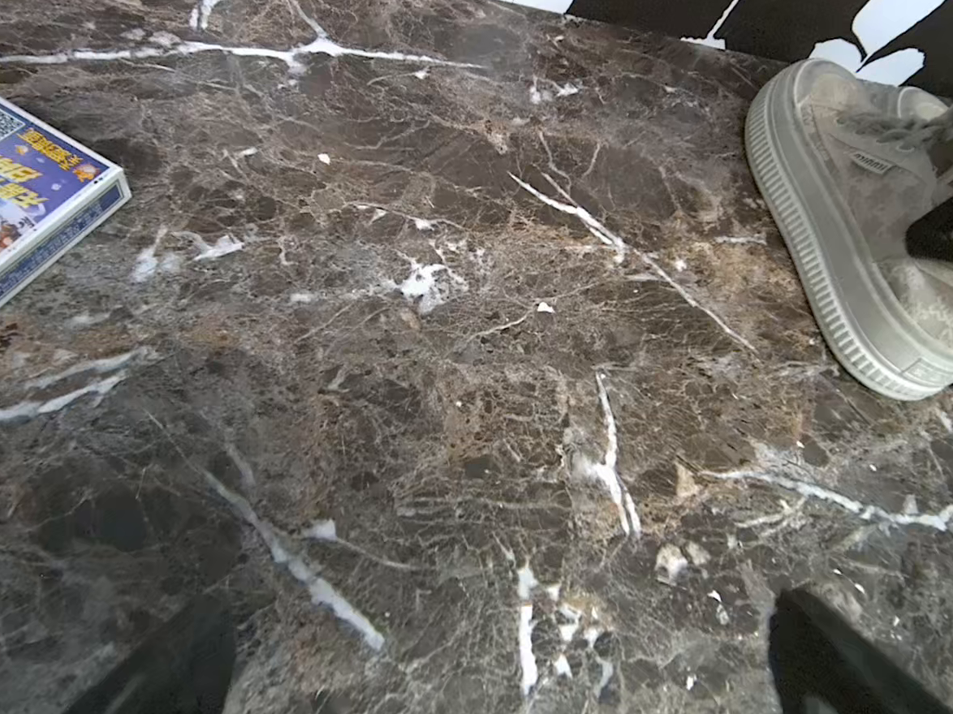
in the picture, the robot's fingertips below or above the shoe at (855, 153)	below
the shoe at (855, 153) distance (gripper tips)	15 inches
